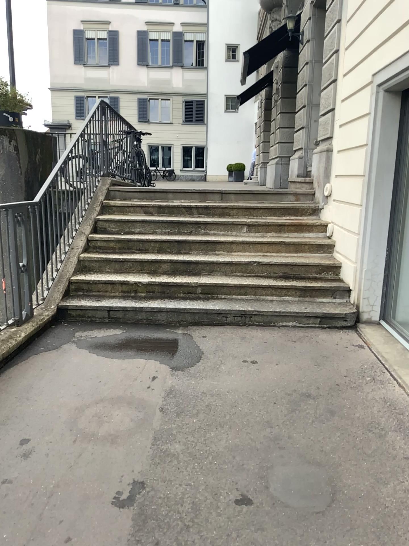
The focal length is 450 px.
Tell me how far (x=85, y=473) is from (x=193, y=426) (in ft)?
2.13

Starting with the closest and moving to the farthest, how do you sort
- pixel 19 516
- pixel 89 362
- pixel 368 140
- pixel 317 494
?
pixel 19 516 → pixel 317 494 → pixel 89 362 → pixel 368 140

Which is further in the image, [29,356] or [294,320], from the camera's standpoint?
[294,320]

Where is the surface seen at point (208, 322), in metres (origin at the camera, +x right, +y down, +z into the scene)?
(0.05, 0.52, 4.25)

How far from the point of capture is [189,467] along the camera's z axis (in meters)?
2.17

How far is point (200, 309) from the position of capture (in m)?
4.25

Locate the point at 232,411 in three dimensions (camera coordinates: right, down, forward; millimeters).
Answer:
(170, 859, 2688)

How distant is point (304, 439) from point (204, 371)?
3.28 ft

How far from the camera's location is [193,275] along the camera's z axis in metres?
4.83

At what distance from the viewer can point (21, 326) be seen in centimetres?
366

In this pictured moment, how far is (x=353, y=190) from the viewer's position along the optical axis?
454 cm

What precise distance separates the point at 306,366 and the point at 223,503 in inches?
61.9

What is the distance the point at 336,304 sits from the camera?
427 centimetres

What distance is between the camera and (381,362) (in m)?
3.39

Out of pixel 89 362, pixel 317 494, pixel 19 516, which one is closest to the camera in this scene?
pixel 19 516

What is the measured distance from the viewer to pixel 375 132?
4.02m

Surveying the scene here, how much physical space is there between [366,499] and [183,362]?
1635mm

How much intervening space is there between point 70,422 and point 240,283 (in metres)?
2.43

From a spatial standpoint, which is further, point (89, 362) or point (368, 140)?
point (368, 140)

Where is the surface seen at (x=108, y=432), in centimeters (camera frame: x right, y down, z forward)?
(-52, 90, 245)

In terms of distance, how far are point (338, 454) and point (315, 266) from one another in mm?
2840

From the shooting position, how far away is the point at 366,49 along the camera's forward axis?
4.19 m

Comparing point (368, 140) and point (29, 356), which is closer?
point (29, 356)
